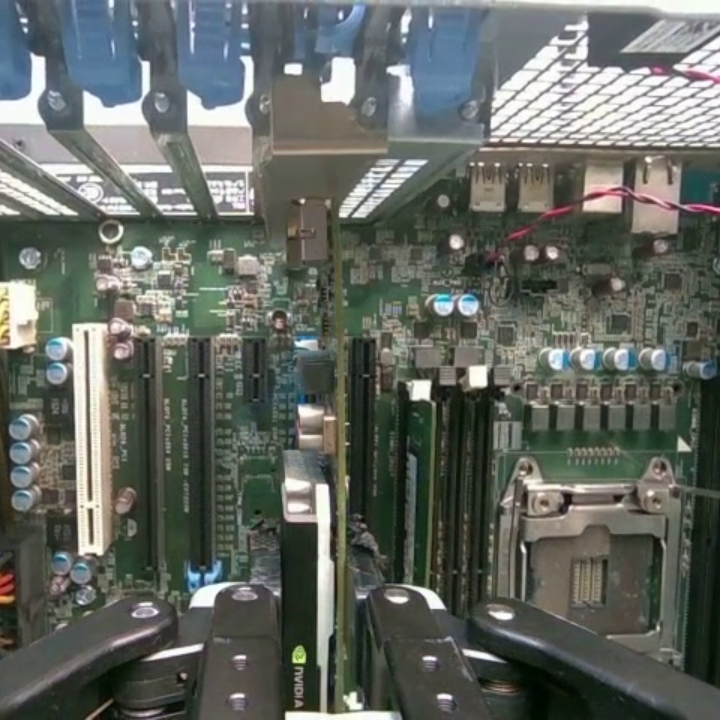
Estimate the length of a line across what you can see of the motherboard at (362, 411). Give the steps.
True size ≈ 27.3 cm
Edges: (11, 390), (697, 432)
Size in pixels = √((697 − 11)² + (432 − 390)²) = 687 px
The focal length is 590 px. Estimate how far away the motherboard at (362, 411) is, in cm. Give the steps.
Distance = focal length × true size / size in pixels = 590 × 27.3 / 687 = 23.4 cm
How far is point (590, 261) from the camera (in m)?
0.23
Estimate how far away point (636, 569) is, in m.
0.24
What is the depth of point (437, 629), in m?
0.10
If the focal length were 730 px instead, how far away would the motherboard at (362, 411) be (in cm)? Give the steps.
Distance = focal length × true size / size in pixels = 730 × 27.3 / 687 = 29.0 cm
